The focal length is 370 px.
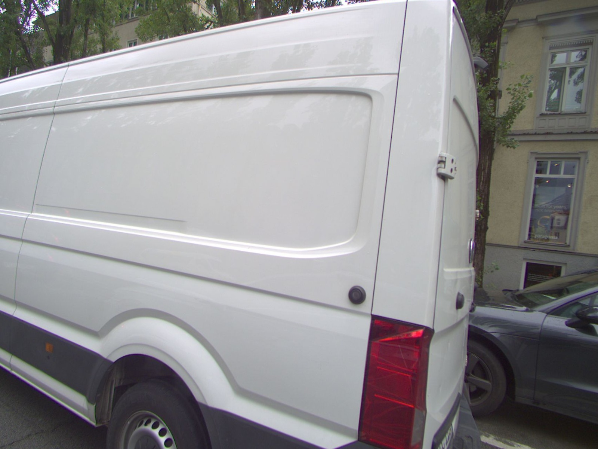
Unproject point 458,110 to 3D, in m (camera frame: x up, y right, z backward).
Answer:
(0.39, 0.56, -1.36)

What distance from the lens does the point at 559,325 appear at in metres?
3.42

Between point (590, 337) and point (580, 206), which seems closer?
point (590, 337)

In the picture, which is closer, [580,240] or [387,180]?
[387,180]

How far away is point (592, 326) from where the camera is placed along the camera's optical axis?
10.7ft

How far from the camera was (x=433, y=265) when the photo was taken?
1283 millimetres

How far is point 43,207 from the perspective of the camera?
2.42m

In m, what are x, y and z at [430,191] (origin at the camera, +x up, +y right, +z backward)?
(0.10, 0.40, -1.16)

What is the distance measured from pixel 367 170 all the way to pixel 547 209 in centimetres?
1492

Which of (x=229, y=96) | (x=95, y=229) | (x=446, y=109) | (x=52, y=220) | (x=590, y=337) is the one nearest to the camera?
(x=446, y=109)

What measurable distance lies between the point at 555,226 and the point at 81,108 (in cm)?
1517

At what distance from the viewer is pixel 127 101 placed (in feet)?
7.01

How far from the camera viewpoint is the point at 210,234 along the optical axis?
1502 millimetres

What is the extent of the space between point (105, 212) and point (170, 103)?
0.71m

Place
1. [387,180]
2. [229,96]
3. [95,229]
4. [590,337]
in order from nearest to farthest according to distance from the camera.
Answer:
[387,180]
[229,96]
[95,229]
[590,337]

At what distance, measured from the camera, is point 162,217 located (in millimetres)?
1803

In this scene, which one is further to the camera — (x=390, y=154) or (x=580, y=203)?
(x=580, y=203)

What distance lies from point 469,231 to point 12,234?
2.86 meters

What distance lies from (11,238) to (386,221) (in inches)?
102

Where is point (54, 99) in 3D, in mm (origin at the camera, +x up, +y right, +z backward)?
(838, -1709, -2508)

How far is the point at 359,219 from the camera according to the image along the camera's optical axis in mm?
1216

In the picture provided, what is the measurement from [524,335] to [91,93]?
13.1 feet

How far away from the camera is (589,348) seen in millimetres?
3297
